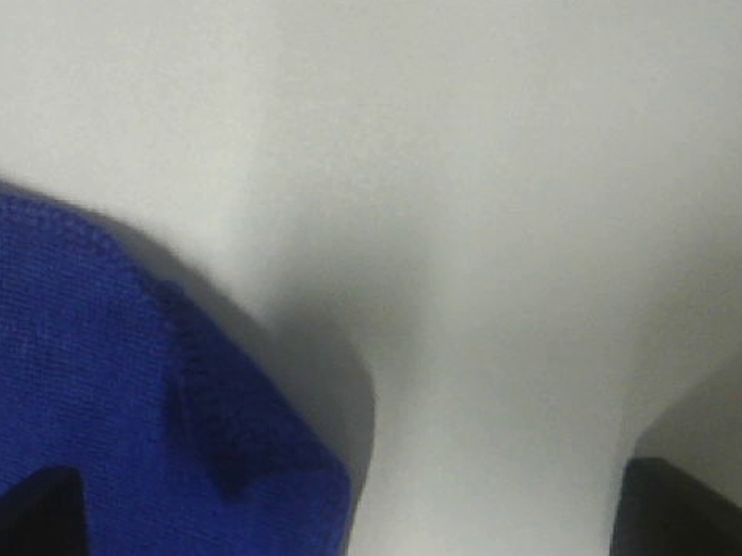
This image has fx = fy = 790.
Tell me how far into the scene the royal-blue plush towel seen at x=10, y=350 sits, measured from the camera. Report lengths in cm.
14.9 centimeters
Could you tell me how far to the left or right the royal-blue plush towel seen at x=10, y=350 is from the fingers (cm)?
6.2 centimeters left
